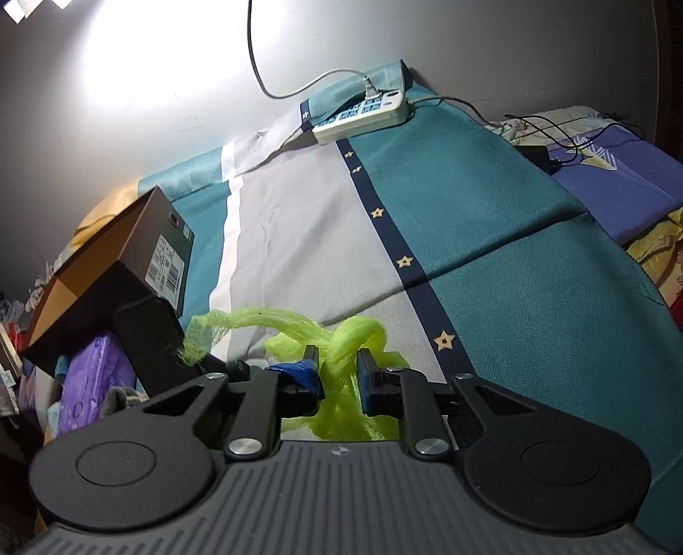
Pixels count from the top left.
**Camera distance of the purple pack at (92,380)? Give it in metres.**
Roughly 0.255m from the viewpoint.

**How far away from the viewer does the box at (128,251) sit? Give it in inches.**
Approximately 12.2in.

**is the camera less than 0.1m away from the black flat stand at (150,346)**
no

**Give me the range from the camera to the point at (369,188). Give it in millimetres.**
Somewhere near 379mm.

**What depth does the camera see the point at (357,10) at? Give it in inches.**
The point at (357,10) sits about 18.2in away.

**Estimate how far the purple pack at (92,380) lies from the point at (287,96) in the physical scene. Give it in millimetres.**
About 606mm apart.

